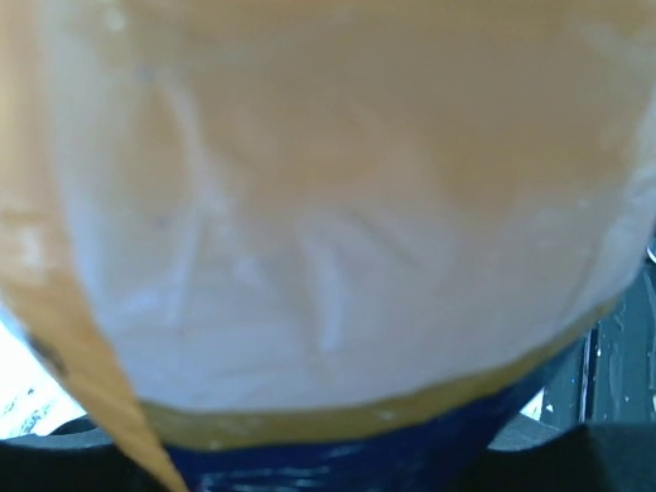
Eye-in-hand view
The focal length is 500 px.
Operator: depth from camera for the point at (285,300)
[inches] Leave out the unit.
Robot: 1.8
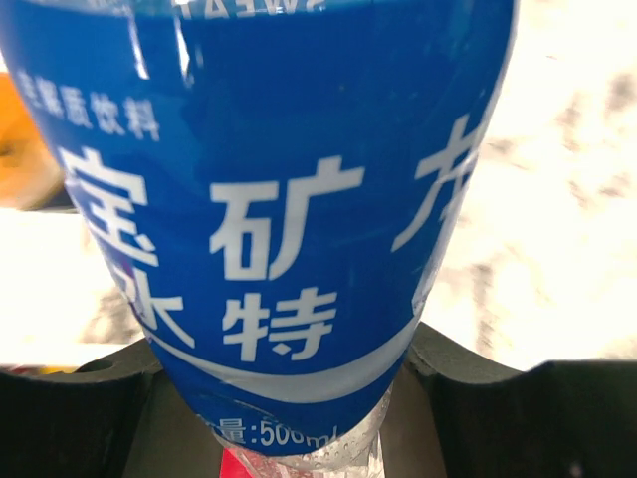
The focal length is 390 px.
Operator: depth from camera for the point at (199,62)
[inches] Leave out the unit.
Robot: 1.5
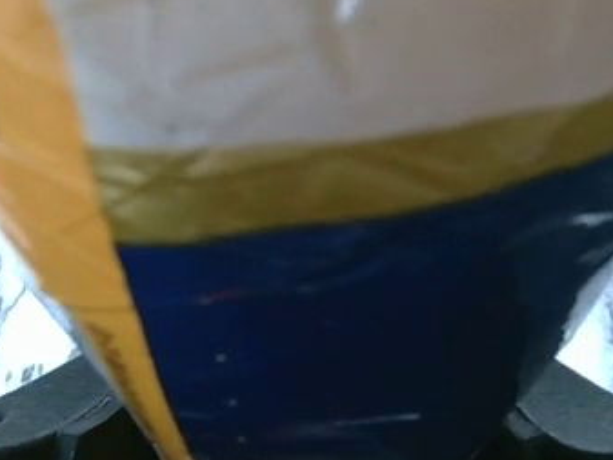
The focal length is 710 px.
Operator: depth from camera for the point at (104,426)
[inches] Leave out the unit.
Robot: 3.2
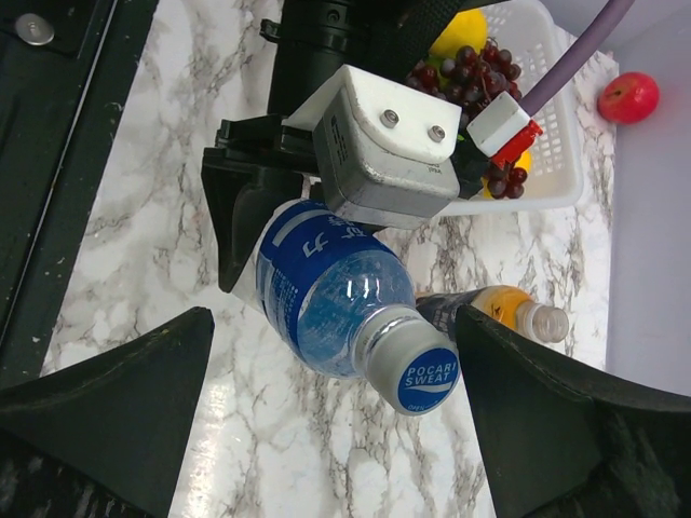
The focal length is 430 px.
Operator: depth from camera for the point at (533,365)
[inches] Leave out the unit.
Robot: 3.5
